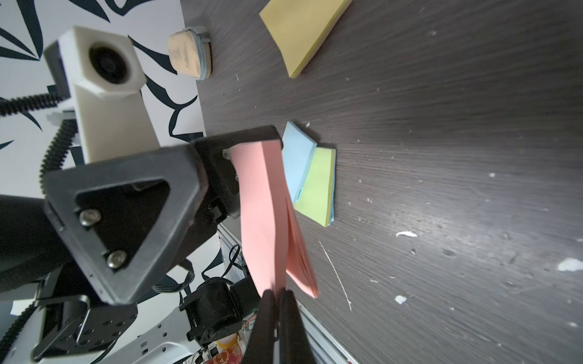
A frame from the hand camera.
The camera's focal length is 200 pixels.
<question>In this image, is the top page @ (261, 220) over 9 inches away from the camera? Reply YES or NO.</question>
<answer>NO</answer>
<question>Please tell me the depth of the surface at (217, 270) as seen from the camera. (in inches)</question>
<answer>29 inches</answer>
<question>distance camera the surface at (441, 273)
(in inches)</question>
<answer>6 inches</answer>
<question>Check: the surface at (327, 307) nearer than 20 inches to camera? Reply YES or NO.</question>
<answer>YES</answer>
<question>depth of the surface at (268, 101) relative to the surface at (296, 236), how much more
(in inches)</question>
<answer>7 inches</answer>
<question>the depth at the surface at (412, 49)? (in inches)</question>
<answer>5 inches</answer>
